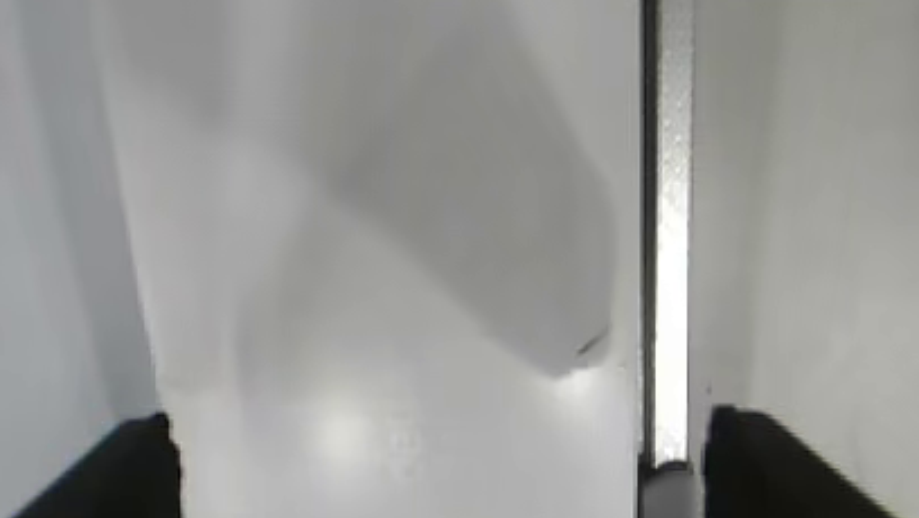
Operator: For the eraser at (x=379, y=273), what's the left/right correction for the gripper, in cm?
Robot: left: 0.7
Operator: Along the line the hand is pointing, how far ahead of the fingertips does the eraser at (x=379, y=273) lie, in cm? Number only.
Robot: 2.2
